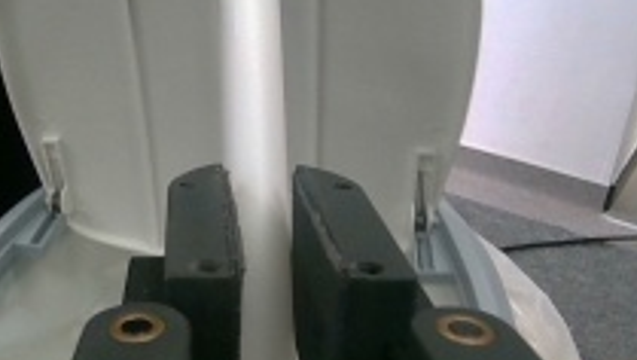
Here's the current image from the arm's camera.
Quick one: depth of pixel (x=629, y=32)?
Around 157.7 centimetres

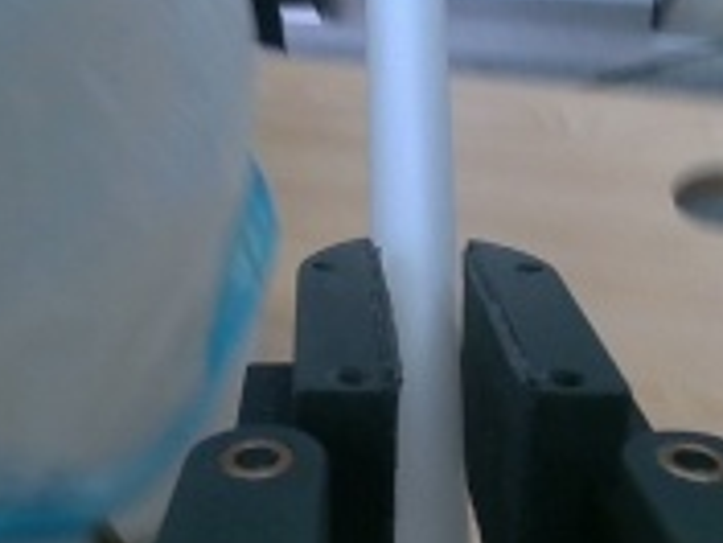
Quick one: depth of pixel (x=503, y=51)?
Around 180.3 centimetres

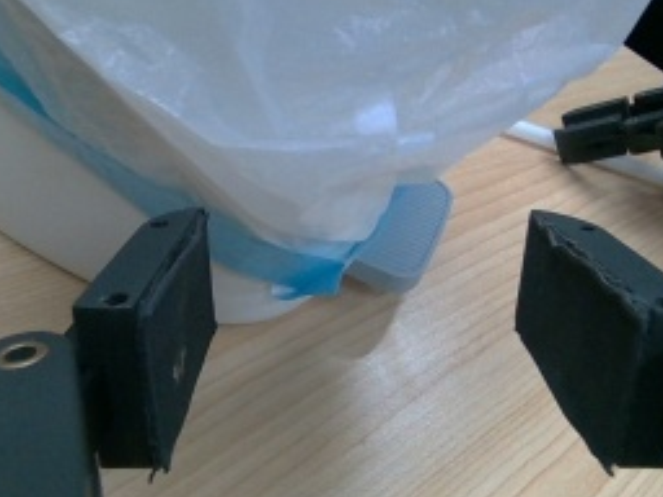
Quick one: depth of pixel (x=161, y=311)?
Around 8.1 centimetres

